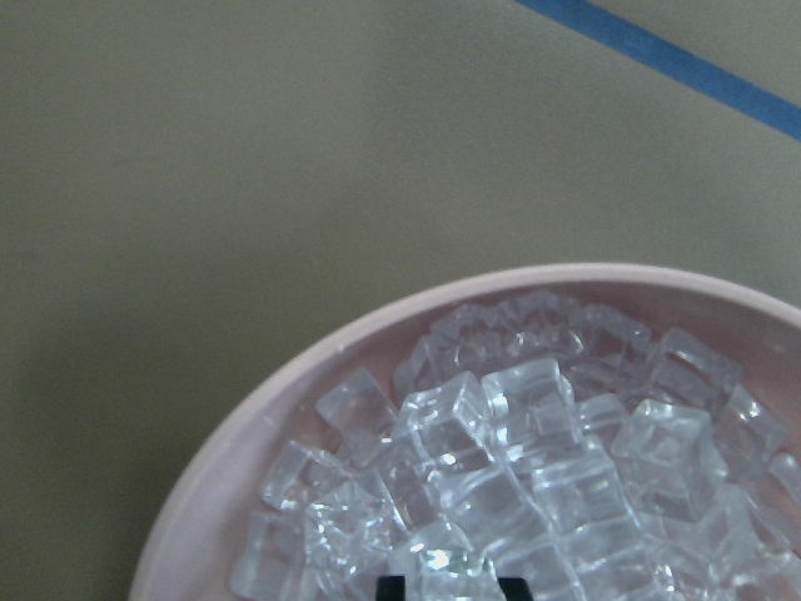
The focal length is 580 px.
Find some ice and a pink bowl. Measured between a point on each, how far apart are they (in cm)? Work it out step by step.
Ice: pixel (671, 466), depth ≈ 16.3 cm
Pink bowl: pixel (195, 541), depth ≈ 15.0 cm
Difference across the image ≈ 13.1 cm
Depth difference = 16.3 − 15.0 = 1.3 cm
Distance = √(difference across the image² + depth difference²) = √(13.1² + 1.3²) = 13.2 cm
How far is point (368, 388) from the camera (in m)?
0.181
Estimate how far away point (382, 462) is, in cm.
17.2
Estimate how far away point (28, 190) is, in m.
0.206
